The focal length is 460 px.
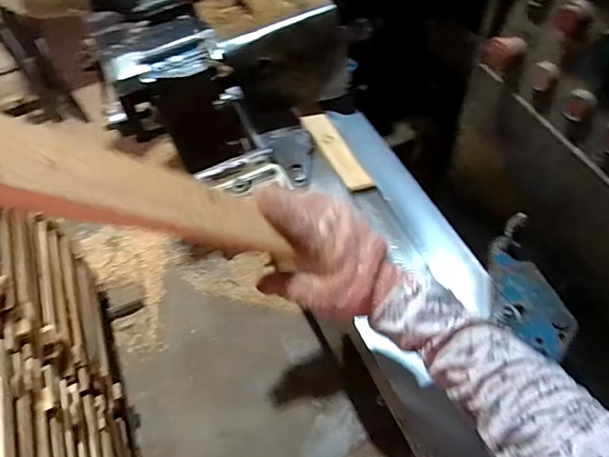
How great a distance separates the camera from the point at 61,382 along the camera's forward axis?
0.94 meters

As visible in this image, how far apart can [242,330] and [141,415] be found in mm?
389

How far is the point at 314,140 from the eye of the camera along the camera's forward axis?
2.824 ft

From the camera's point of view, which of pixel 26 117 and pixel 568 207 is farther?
pixel 26 117

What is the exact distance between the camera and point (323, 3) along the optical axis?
77.3 cm

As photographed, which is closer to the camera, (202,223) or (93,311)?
(202,223)

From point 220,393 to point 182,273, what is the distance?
1.473 ft

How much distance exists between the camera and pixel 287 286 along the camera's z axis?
412 mm

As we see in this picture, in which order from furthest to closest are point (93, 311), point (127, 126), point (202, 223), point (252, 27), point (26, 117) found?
point (26, 117) → point (93, 311) → point (127, 126) → point (252, 27) → point (202, 223)

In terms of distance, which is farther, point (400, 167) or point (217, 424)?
point (217, 424)

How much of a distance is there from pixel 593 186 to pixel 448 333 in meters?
0.27

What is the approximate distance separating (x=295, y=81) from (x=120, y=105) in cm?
47.3

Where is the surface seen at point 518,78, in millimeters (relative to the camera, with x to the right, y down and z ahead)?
(262, -184, 567)

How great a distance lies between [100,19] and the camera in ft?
3.75

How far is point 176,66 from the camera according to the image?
1016 millimetres

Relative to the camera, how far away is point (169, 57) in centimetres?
102.5

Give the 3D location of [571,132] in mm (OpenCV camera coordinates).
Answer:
(301, -108, 521)

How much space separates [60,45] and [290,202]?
5.970 feet

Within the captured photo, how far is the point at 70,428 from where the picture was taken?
904 millimetres

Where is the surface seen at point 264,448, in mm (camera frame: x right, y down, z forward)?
(-112, 615, 1297)

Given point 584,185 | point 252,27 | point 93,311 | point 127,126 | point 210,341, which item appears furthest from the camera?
point 210,341

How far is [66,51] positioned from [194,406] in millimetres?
1424

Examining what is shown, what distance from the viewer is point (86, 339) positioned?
1185mm
